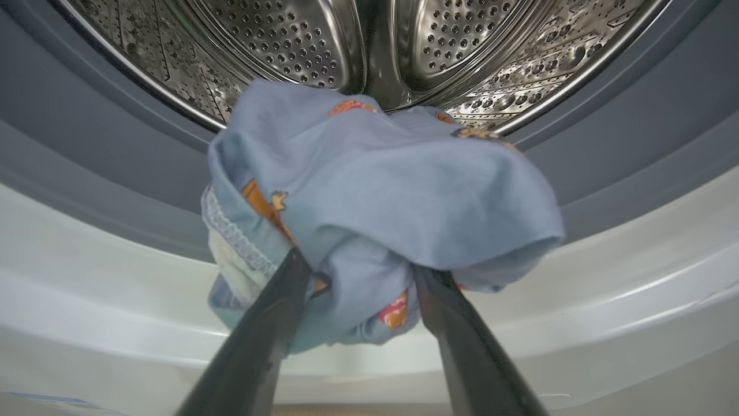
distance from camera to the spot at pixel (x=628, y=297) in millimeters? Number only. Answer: 134
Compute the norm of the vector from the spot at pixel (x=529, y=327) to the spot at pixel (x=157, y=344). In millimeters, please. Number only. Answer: 192
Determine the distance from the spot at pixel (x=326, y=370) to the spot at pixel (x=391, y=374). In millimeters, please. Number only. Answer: 38
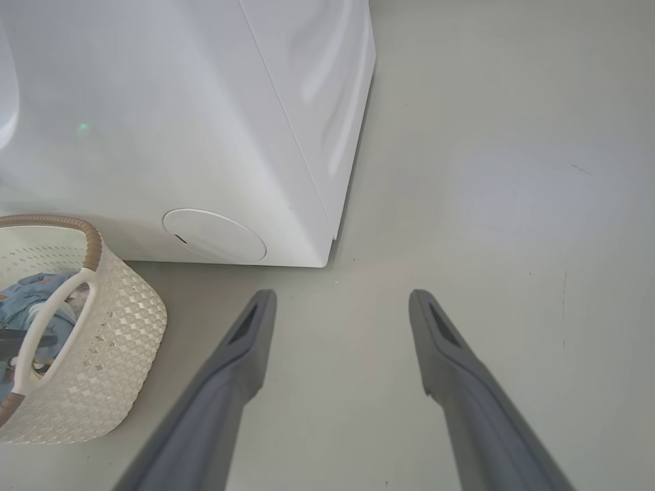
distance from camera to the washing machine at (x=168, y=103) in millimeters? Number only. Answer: 205
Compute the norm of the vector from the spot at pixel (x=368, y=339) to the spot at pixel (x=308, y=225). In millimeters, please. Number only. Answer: 125
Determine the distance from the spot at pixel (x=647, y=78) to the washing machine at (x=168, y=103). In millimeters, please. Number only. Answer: 572
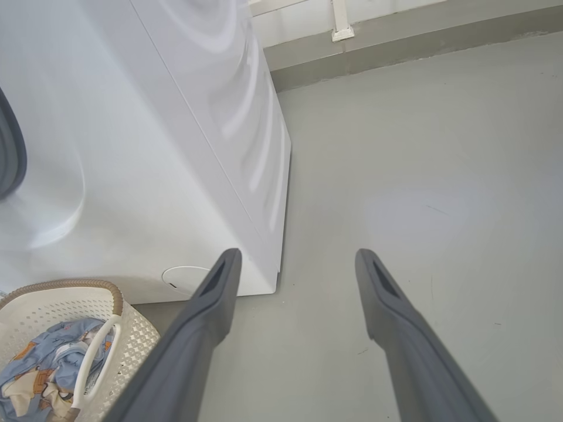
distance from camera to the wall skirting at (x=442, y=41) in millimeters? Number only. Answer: 769
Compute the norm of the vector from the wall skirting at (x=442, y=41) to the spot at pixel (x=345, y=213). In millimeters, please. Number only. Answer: 622
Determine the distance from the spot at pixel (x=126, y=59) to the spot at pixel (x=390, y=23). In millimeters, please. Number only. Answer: 940
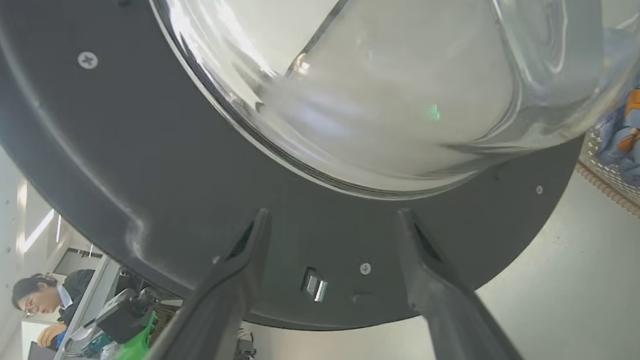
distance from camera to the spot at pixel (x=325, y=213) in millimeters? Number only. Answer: 163
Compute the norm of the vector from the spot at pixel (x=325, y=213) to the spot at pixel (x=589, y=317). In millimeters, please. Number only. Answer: 443
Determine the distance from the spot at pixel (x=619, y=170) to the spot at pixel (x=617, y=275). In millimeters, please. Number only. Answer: 159
